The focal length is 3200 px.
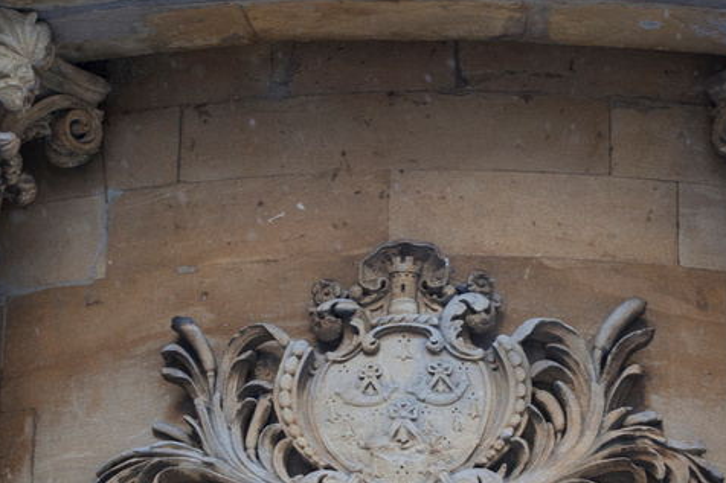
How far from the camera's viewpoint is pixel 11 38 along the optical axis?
17308 mm

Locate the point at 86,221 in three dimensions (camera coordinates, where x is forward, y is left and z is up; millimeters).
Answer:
(18063, 1560, 111)

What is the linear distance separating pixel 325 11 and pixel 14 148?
1.86 m

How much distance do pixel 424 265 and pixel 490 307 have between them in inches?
18.7

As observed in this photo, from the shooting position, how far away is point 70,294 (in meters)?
17.9

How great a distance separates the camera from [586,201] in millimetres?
17821

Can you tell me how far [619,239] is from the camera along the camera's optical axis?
698 inches

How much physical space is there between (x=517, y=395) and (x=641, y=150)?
1798mm

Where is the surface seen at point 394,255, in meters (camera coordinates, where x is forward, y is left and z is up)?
(17.52, -0.17, -0.08)

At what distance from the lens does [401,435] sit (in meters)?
16.9

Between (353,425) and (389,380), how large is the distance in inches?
12.9

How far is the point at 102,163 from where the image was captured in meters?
18.2

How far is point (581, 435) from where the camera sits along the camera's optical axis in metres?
17.0

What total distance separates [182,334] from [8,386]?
108 centimetres

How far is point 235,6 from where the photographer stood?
17.6m

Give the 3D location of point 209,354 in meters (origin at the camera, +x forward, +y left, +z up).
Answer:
(17.36, 0.83, -0.61)

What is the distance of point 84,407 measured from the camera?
17618 mm

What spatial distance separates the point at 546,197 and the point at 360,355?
1482 mm
